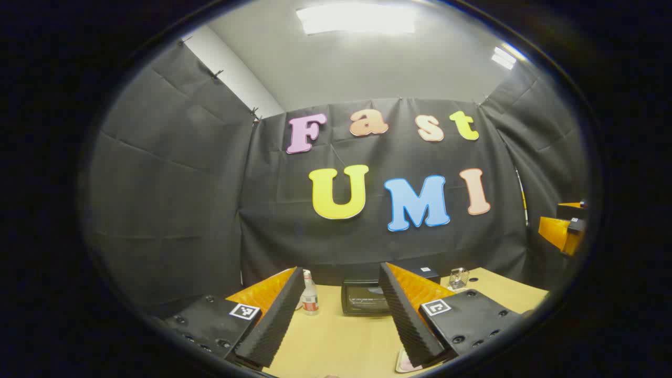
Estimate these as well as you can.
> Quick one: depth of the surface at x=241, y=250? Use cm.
roughly 94.1 centimeters
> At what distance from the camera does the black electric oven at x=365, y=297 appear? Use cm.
roughly 49.4 centimeters
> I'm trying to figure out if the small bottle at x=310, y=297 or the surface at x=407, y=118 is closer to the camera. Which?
the small bottle at x=310, y=297
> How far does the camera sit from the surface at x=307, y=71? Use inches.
roughly 73.5 inches
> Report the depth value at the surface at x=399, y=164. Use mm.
roughly 962 millimeters
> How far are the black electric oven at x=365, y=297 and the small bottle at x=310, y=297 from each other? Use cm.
roughly 20.7 centimeters
